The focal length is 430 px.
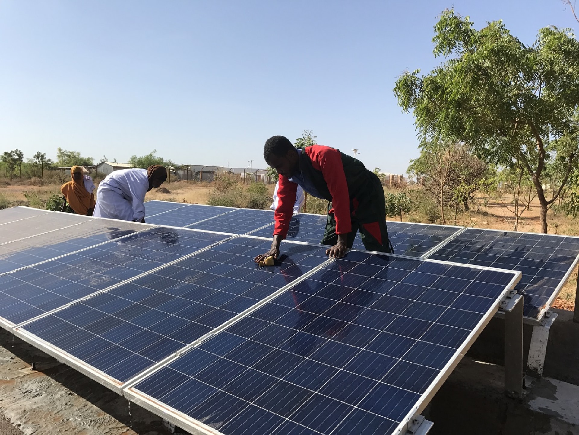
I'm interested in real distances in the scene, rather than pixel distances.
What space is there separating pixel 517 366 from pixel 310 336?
2.34 m

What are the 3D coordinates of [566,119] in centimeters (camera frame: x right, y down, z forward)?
(547, -193, 841)

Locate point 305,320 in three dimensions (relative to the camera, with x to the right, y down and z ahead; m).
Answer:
(0.12, 0.74, 3.08)

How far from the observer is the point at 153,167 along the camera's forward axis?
292 inches

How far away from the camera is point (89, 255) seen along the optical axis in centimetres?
534

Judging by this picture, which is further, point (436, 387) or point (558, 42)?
point (558, 42)

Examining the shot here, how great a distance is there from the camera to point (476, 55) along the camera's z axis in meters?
7.98

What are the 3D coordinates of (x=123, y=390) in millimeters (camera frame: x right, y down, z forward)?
(-993, 1032, 2543)

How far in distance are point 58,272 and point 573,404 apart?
5577 mm

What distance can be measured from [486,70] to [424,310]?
275 inches

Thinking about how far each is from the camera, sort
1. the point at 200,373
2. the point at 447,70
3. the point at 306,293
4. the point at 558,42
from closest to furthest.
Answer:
the point at 200,373, the point at 306,293, the point at 558,42, the point at 447,70

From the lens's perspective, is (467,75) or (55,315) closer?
(55,315)

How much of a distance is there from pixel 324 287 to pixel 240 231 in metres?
4.30

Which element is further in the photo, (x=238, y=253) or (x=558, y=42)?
(x=558, y=42)

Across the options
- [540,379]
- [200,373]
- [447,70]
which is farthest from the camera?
[447,70]

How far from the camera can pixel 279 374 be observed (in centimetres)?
254

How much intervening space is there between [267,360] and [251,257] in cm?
195

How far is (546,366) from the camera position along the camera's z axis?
16.6 ft

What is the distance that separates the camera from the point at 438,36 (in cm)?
929

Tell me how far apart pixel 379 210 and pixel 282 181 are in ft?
3.67

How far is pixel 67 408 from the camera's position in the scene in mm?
3836

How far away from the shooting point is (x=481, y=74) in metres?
8.34

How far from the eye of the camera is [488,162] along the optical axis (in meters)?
8.98
